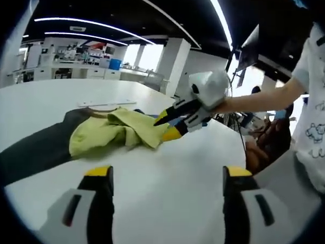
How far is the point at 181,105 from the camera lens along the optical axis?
275mm

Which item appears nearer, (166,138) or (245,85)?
(166,138)

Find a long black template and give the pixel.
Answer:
[33,150]

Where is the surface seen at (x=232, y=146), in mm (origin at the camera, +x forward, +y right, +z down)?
(442, 315, 114)

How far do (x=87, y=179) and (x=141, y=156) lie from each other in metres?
0.187

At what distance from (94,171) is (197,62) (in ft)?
18.403

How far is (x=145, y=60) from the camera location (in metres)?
5.437

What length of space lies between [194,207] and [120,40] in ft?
25.499

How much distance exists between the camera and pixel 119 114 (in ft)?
0.997

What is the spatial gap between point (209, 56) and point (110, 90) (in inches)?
204.47

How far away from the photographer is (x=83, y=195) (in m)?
0.052

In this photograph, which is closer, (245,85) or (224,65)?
(245,85)

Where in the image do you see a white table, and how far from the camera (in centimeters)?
(152, 203), 15.4 centimeters

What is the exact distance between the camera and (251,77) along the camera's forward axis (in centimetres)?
324.7

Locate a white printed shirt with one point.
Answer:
(320, 127)

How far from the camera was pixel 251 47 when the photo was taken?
0.567 metres

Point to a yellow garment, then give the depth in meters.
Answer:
[114, 133], 0.242 meters

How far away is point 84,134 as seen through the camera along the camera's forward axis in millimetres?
230

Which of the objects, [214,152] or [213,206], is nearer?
[213,206]

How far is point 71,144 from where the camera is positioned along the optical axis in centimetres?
18.9

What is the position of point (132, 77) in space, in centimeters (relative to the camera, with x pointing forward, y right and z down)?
(282.8, -81.2, -117.3)
